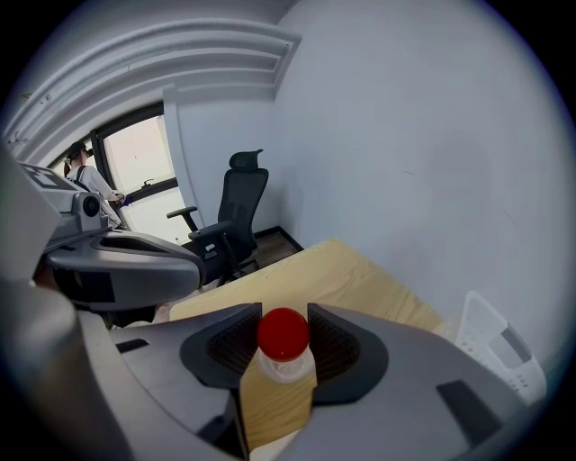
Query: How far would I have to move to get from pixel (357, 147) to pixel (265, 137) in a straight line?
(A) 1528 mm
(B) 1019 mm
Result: B
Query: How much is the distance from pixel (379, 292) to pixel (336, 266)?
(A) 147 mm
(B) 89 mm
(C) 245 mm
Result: A
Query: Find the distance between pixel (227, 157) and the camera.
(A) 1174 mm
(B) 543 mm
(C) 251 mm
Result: A
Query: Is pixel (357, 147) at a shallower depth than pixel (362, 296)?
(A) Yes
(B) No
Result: B
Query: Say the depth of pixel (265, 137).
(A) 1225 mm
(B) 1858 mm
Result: A
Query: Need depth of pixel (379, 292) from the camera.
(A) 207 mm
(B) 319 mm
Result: B
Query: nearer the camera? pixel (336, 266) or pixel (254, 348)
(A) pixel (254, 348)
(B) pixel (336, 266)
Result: A
